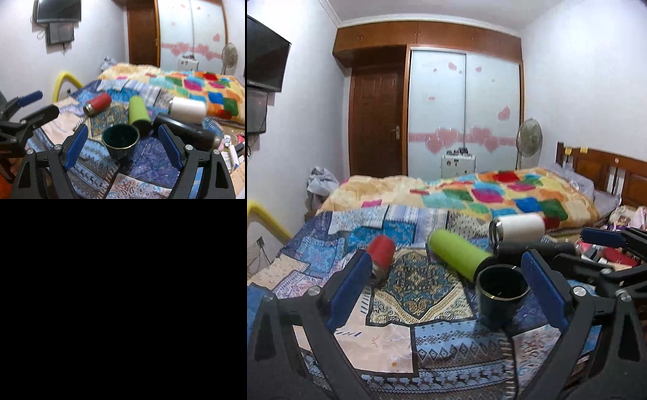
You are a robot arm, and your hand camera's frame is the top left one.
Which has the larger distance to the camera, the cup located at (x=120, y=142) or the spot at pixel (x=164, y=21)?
the spot at pixel (x=164, y=21)
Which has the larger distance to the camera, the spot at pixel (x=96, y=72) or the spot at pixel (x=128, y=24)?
the spot at pixel (x=128, y=24)
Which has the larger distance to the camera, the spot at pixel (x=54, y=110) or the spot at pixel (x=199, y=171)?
the spot at pixel (x=199, y=171)
